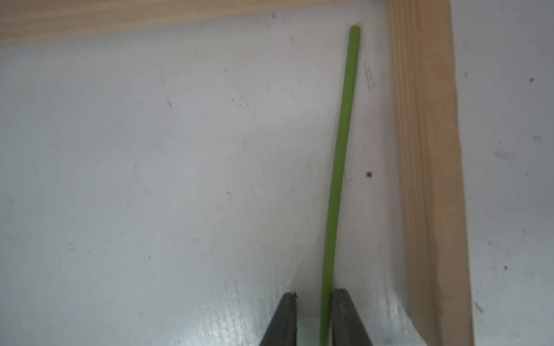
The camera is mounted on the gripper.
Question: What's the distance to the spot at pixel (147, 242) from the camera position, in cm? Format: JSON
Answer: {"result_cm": 10.6}

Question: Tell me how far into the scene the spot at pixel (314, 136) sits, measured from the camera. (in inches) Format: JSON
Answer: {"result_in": 3.7}

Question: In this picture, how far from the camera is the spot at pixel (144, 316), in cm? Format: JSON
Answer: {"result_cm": 10.6}

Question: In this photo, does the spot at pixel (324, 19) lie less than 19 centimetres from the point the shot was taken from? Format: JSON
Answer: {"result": true}

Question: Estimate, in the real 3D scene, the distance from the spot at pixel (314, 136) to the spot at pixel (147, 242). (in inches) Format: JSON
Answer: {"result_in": 3.4}

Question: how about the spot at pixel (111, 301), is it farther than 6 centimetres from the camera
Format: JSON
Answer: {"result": true}

